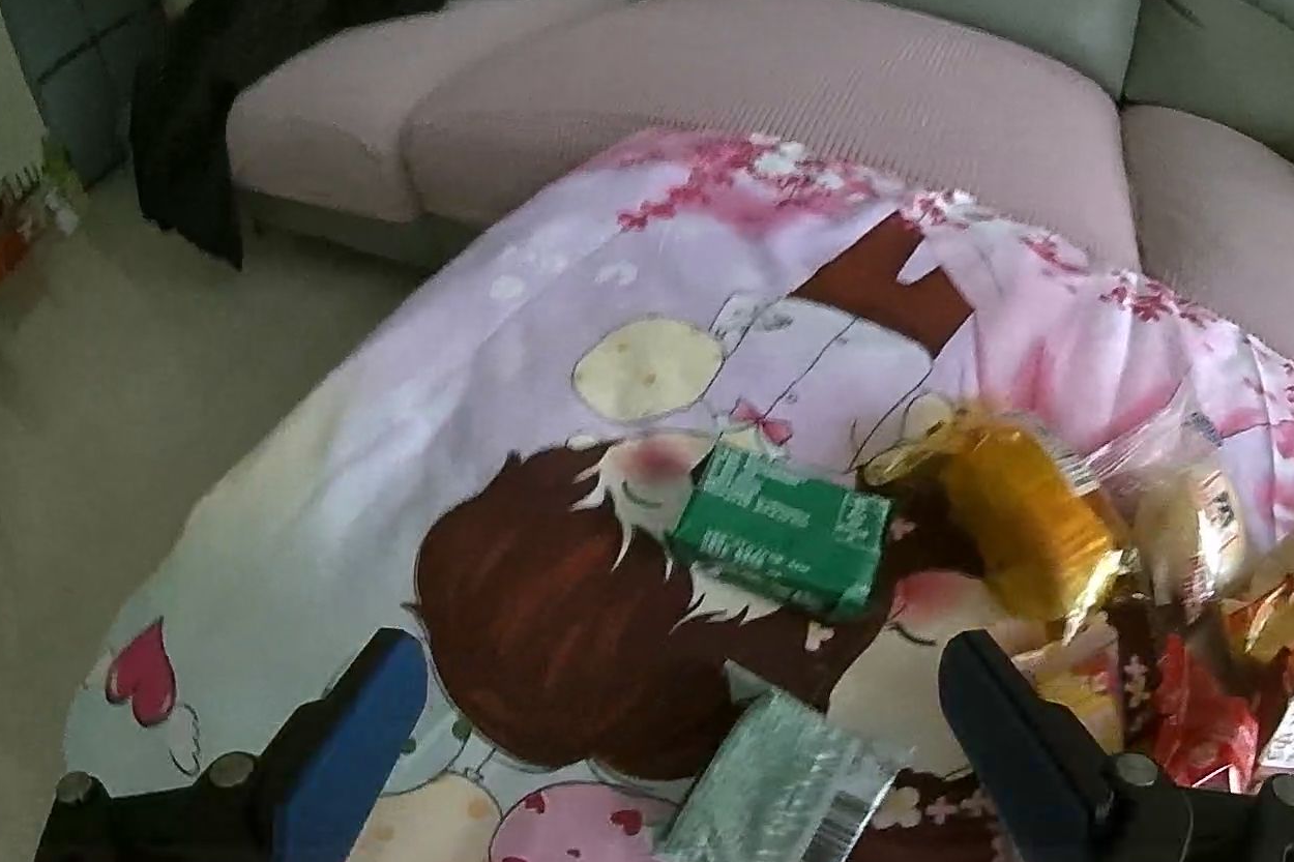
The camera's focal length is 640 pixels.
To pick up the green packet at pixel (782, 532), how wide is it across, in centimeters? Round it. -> It measures about 4 centimeters.
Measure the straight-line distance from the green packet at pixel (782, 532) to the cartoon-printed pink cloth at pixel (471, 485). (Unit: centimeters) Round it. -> 13 centimeters or so.
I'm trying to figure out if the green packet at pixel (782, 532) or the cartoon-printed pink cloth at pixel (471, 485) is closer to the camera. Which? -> The green packet is in front.
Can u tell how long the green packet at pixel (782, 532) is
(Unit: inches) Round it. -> Best guess, 3 inches.
